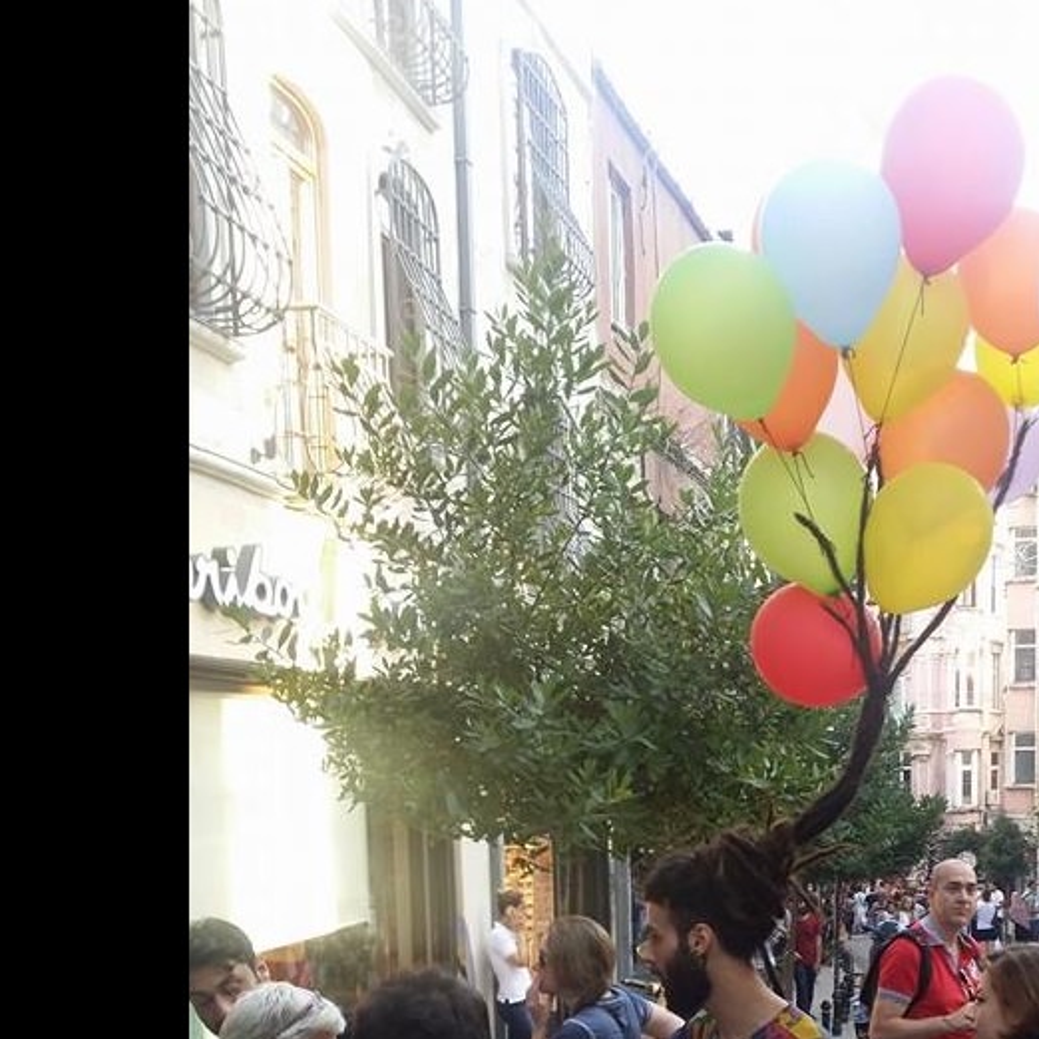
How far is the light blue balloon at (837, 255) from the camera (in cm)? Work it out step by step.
Edge pixels: (839, 160), (839, 350)
Actual size ≈ 31.0 cm
Apparent size = 350 − 160 = 190 px
Focal length ≈ 1500 px
Depth = focal length × actual size ÷ apparent size = 1500 × 31.0 ÷ 190 = 244.7 cm
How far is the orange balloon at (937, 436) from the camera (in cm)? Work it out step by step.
Edge pixels: (879, 436), (1011, 436)
Actual size ≈ 23.4 cm
Apparent size = 1011 − 879 = 132 px
Depth = focal length × actual size ÷ apparent size = 1500 × 23.4 ÷ 132 = 265.9 cm
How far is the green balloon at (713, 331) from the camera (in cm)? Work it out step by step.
Edge pixels: (729, 245), (730, 420)
Actual size ≈ 29.1 cm
Apparent size = √((730 − 729)² + (420 − 245)²) = 175 px
Depth = focal length × actual size ÷ apparent size = 1500 × 29.1 ÷ 175 = 249.4 cm
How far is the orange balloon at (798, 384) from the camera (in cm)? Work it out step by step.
Edge pixels: (828, 345), (768, 445)
Actual size ≈ 20.2 cm
Apparent size = √((828 − 768)² + (445 − 345)²) = 117 px
Depth = focal length × actual size ÷ apparent size = 1500 × 20.2 ÷ 117 = 259.0 cm
